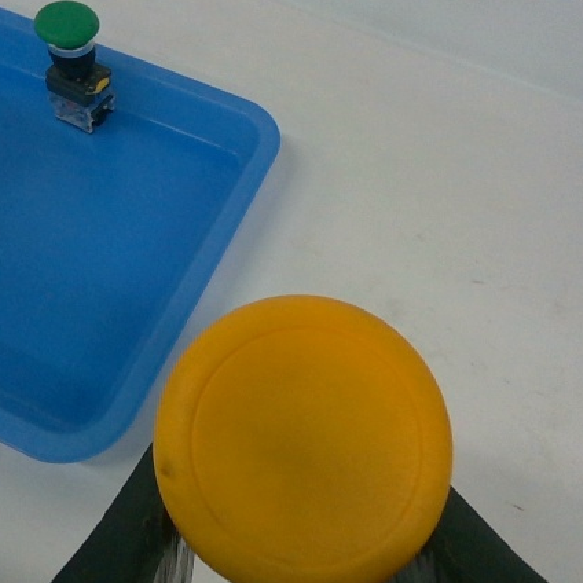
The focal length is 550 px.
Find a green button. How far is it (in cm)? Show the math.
Location: (68, 24)
Endpoints: (35, 25), (98, 25)
Apparent size = 98 - 35 = 63 px
Physical size ≈ 3.7 cm
Distance from the camera = focal length × physical size / apparent size = 550 × 3.7 / 63 = 32.3 cm
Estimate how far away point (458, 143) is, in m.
0.417
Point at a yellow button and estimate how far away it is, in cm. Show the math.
Location: (303, 432)
Endpoints: (154, 448), (451, 448)
Apparent size = 451 - 154 = 297 px
Physical size ≈ 3.7 cm
Distance from the camera = focal length × physical size / apparent size = 550 × 3.7 / 297 = 6.9 cm
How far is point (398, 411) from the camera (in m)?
0.068
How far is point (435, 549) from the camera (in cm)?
6.7
